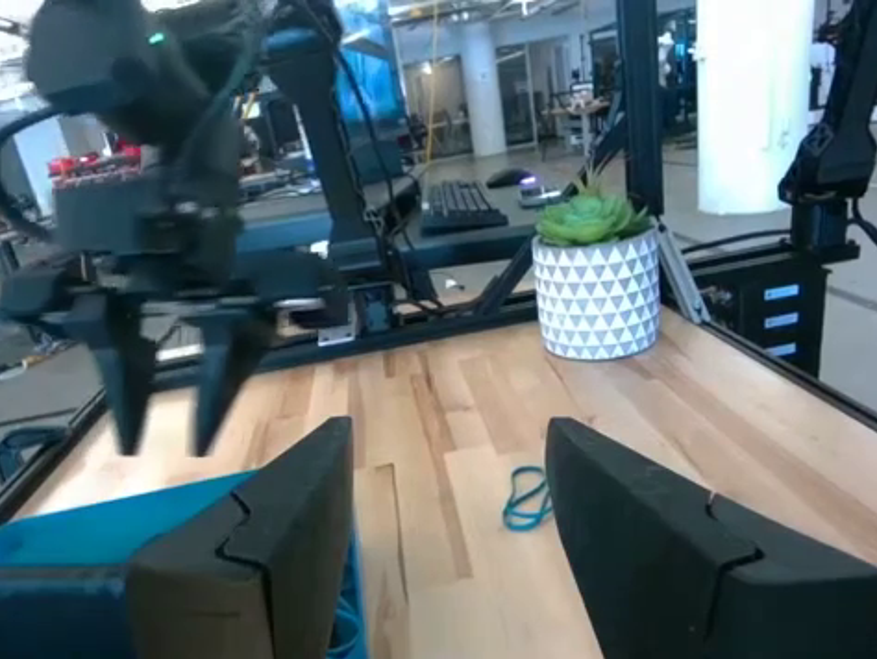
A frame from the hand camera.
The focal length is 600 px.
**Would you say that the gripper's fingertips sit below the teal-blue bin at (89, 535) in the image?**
No.

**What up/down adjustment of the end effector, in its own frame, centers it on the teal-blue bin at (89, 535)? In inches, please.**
You'd move 9.0 inches down.

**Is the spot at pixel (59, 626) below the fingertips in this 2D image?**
Yes.

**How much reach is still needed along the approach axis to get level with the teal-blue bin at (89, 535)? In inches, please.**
Close to 10.3 inches.

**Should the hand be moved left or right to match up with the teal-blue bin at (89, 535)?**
Looks like left.

